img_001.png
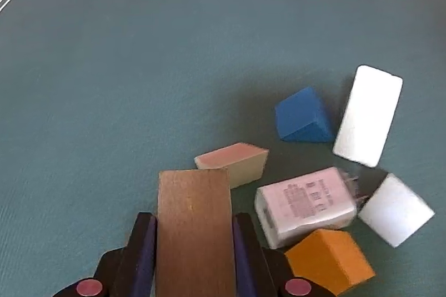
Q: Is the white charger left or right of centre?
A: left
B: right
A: B
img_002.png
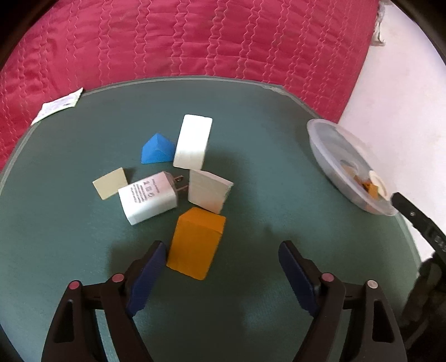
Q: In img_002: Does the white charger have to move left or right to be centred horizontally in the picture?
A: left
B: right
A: B
